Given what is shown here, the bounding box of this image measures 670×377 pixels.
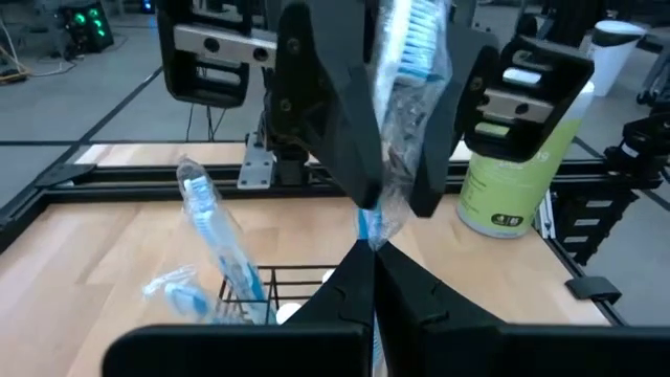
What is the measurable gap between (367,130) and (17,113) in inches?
141.65

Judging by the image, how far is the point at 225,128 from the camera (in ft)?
8.26

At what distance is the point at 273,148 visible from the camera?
1.680 ft

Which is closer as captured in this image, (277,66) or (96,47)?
(277,66)

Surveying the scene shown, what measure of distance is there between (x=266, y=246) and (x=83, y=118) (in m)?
2.90

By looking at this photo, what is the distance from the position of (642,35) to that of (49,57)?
6.00m

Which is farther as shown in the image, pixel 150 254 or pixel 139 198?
pixel 139 198

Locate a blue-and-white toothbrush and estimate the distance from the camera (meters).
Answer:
(407, 43), 0.106 meters

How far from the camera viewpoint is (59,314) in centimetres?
35.9

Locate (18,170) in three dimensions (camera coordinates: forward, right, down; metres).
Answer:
(2.012, -1.916, -0.129)

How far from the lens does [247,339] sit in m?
0.04

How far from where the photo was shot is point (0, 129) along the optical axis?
2.40 metres

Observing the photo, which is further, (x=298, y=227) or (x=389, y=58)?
(x=298, y=227)

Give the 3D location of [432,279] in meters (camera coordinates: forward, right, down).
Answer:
(0.077, 0.021, 0.020)

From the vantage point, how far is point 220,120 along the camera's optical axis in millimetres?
2532

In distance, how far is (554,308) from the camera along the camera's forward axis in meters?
0.39

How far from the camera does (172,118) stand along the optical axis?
2.63 metres

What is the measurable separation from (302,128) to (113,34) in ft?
19.26
